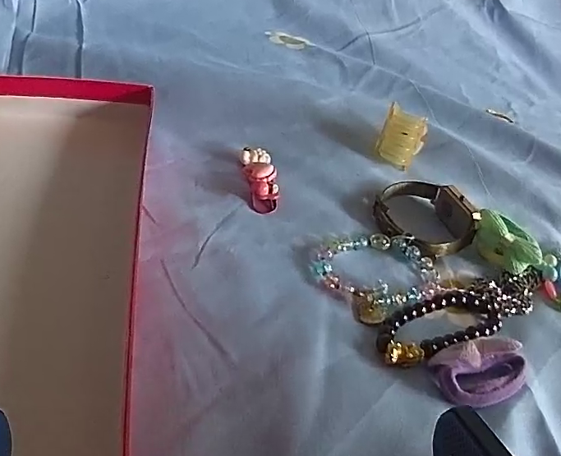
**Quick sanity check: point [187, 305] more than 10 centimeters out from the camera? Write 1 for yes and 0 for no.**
1

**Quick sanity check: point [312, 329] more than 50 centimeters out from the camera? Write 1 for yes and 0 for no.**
0

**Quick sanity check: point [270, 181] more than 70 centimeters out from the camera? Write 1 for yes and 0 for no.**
0

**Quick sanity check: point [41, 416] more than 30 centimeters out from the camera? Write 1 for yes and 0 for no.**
0

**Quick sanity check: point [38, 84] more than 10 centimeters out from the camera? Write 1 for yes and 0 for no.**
1

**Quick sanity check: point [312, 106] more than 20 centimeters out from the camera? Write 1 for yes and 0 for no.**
1

